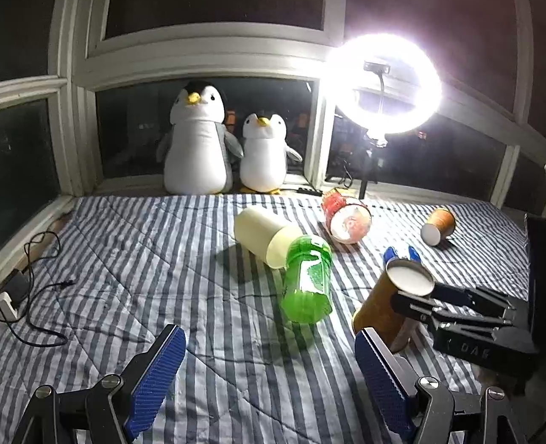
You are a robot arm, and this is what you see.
How far into the scene is the spot at column 102, row 254, counting from the camera, in cm?
40.1 centimetres
Depth to the spot at column 319, row 166, please. (Unit: cm)
74.9 centimetres
What's the depth of the spot at column 338, row 292 in this frame, in cm?
36.9 centimetres
